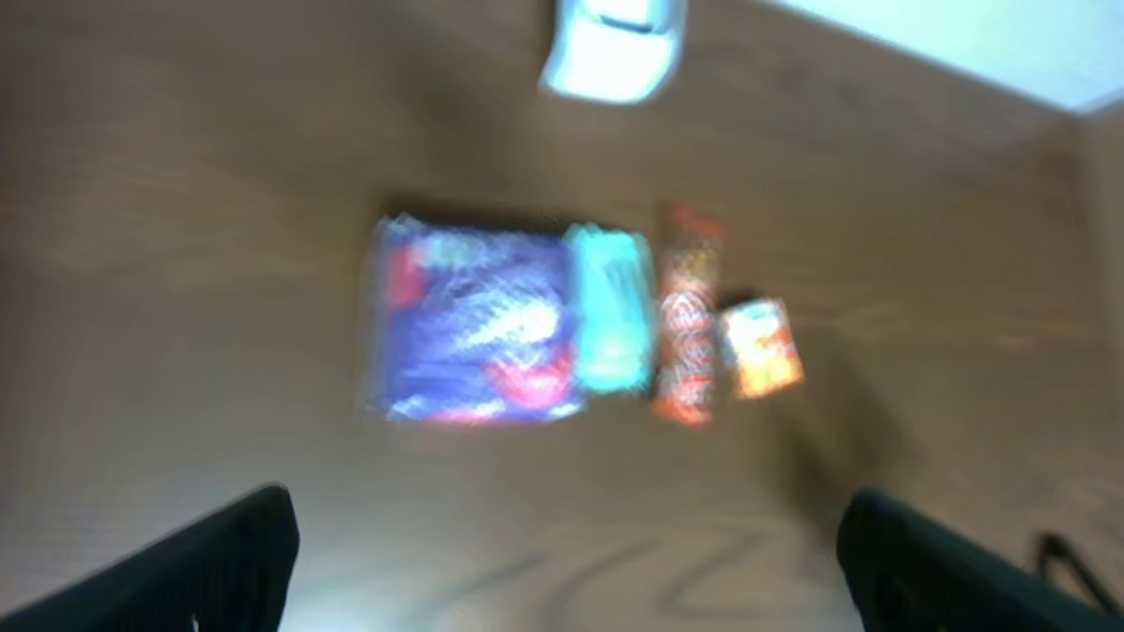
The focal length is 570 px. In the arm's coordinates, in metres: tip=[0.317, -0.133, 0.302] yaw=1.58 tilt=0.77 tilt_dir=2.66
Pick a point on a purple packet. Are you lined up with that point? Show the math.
Purple packet: pixel (478, 323)
Where the gripper would land, going straight down: (366, 455)
Gap right in the picture ≈ 0.055 m
Gap up in the picture ≈ 0.082 m
Picture right, in the arm's axes = (cos(yaw), sin(yaw)) = (cos(1.58), sin(1.58)) = (-0.009, 1.000)
Picture up, in the arm's axes = (-sin(yaw), cos(yaw)) = (-1.000, -0.009)
Move = gap right × picture right + gap up × picture up = 0.055 × (-0.009, 1.000) + 0.082 × (-1.000, -0.009) = (-0.082, 0.054) m
Target = tip + move = (0.317, -0.133) + (-0.082, 0.054) = (0.235, -0.079) m
Length of the move = √((-0.082)² + 0.054²) = 0.098 m
Lined up (within 0.02 m)? 0.098 ≥ 0.02, so no
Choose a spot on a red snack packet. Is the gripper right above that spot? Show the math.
Red snack packet: pixel (689, 281)
Where the gripper would land, going straight down: (366, 455)
Gap right in the picture ≈ 0.256 m
Gap up in the picture ≈ 0.147 m
Picture right, in the arm's axes = (cos(yaw), sin(yaw)) = (cos(1.58), sin(1.58)) = (-0.009, 1.000)
Picture up, in the arm's axes = (-sin(yaw), cos(yaw)) = (-1.000, -0.009)
Move = gap right × picture right + gap up × picture up = 0.256 × (-0.009, 1.000) + 0.147 × (-1.000, -0.009) = (-0.149, 0.255) m
Target = tip + move = (0.317, -0.133) + (-0.149, 0.255) = (0.168, 0.122) m
Length of the move = √((-0.149)² + 0.255²) = 0.295 m
Lined up (within 0.02 m)? 0.295 ≥ 0.02, so no
